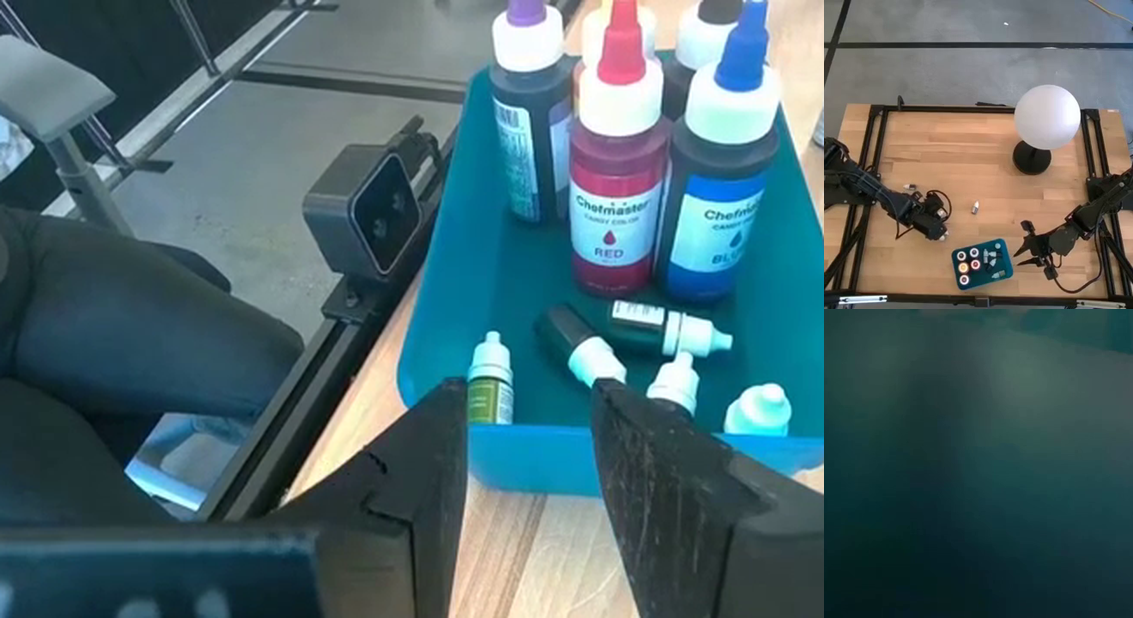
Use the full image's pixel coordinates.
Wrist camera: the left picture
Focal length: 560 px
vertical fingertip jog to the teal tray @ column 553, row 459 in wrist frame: down 4 centimetres
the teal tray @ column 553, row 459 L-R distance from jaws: right 1 centimetre
